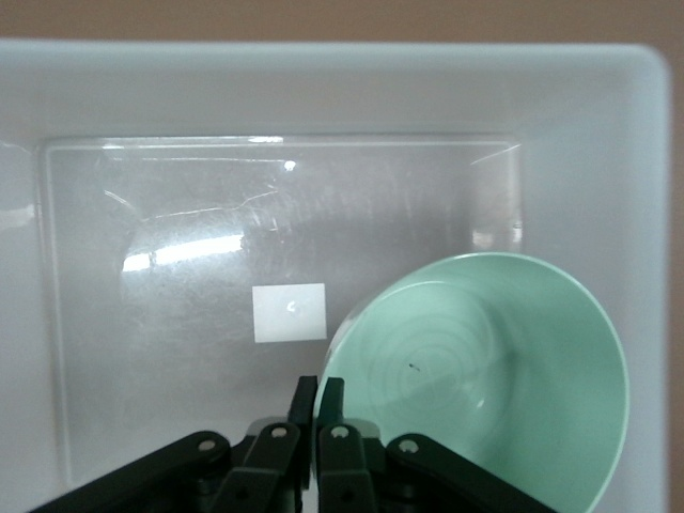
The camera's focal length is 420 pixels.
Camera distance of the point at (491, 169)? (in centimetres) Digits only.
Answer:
27
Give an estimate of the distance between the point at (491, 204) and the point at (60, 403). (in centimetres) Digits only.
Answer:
30
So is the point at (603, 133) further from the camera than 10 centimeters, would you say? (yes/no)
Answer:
yes
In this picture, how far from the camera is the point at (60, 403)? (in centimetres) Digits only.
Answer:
25
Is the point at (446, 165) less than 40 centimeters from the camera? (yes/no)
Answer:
yes
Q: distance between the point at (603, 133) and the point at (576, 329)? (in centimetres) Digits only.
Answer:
11
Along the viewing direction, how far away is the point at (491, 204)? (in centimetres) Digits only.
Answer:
27
